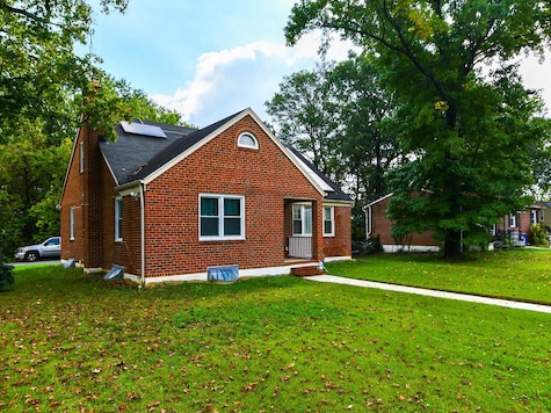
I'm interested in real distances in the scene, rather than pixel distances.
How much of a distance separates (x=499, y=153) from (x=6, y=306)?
21.6 meters

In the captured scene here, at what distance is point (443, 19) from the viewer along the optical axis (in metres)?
18.1

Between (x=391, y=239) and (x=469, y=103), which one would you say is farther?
(x=391, y=239)

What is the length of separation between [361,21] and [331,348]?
55.8 feet

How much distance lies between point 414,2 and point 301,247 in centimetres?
1326

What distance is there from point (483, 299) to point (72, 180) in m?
17.9

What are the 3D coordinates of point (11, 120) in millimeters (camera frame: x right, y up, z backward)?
(-8780, 2847, -12066)

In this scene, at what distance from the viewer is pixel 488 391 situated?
12.6 ft

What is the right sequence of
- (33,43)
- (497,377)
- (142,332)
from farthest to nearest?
(33,43) > (142,332) > (497,377)

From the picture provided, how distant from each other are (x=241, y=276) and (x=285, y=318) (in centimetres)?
548

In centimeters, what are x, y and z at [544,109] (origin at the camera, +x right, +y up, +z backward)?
(2571, 920, -3220)

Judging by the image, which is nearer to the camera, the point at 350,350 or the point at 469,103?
the point at 350,350

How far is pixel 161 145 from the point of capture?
15941mm

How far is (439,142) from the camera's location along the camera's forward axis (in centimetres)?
1824

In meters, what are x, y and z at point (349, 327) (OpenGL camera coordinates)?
(1.42, -2.31, -6.40)

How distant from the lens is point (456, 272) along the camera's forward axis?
13.6 meters

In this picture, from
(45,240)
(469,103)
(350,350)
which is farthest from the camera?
(45,240)

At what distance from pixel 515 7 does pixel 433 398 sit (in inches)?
785

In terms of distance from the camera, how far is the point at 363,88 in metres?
35.1

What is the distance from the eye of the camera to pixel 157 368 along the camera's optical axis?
4759mm

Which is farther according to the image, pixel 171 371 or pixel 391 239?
pixel 391 239

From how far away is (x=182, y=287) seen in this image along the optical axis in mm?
10782

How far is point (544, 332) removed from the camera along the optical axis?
5.89m
